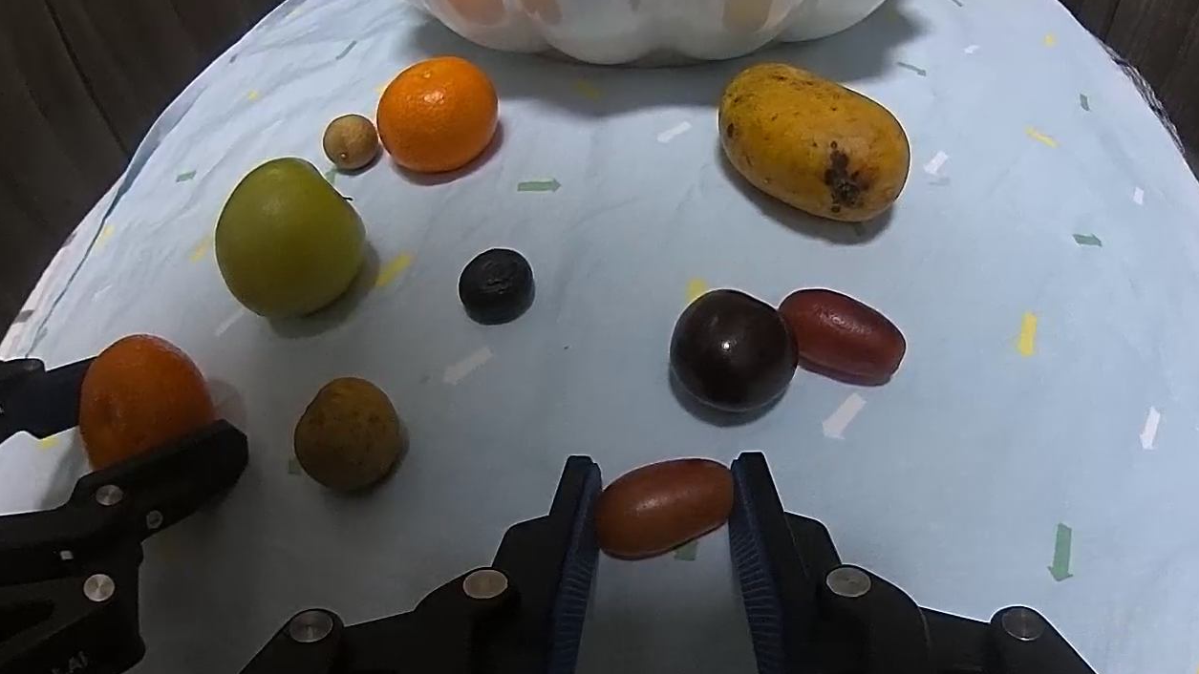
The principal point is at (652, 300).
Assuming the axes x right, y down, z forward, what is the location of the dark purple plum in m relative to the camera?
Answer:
(0.015, 0.007, 0.125)
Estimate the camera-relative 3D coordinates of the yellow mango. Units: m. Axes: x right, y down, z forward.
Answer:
(0.041, -0.049, 0.152)
